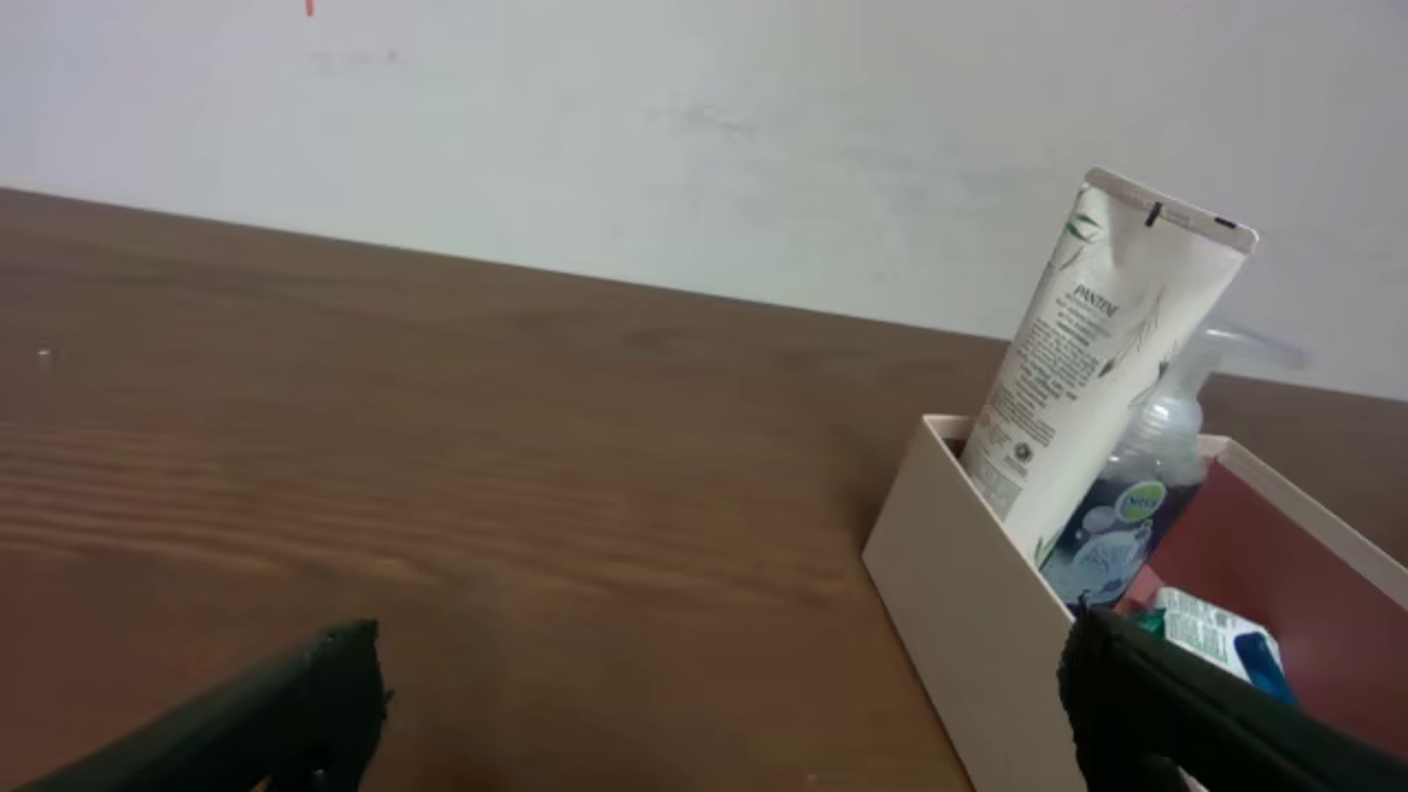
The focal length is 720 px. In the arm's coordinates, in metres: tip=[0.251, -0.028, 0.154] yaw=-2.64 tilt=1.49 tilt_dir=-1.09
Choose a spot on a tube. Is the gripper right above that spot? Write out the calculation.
Tube: at (1151, 254)
Spot straight below the gripper: below the picture
Offset right in the picture ≈ 0.149 m
Offset up in the picture ≈ 0.170 m
Picture right, in the arm's axes = (cos(yaw), sin(yaw)) = (cos(-2.64), sin(-2.64)) = (-0.877, -0.481)
Picture up, in the arm's axes = (-sin(yaw), cos(yaw)) = (0.481, -0.877)
Move = offset right × picture right + offset up × picture up = 0.149 × (-0.877, -0.481) + 0.170 × (0.481, -0.877) = (-0.049, -0.221) m
Target = tip + move = (0.251, -0.028) + (-0.049, -0.221) = (0.202, -0.249) m
Distance to move = √((-0.049)² + (-0.221)²) = 0.226 m
Lined up (within 0.02 m)? 0.226 ≥ 0.02, so no
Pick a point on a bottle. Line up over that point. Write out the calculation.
Bottle: at (1140, 493)
Spot straight below the gripper: below the picture
Offset right in the picture ≈ 0.214 m
Offset up in the picture ≈ 0.184 m
Picture right, in the arm's axes = (cos(yaw), sin(yaw)) = (cos(-2.64), sin(-2.64)) = (-0.877, -0.481)
Picture up, in the arm's axes = (-sin(yaw), cos(yaw)) = (0.481, -0.877)
Move = offset right × picture right + offset up × picture up = 0.214 × (-0.877, -0.481) + 0.184 × (0.481, -0.877) = (-0.099, -0.264) m
Target = tip + move = (0.251, -0.028) + (-0.099, -0.264) = (0.152, -0.292) m
Distance to move = √((-0.099)² + (-0.264)²) = 0.282 m
Already lined up (within 0.02 m)? 0.282 ≥ 0.02, so no
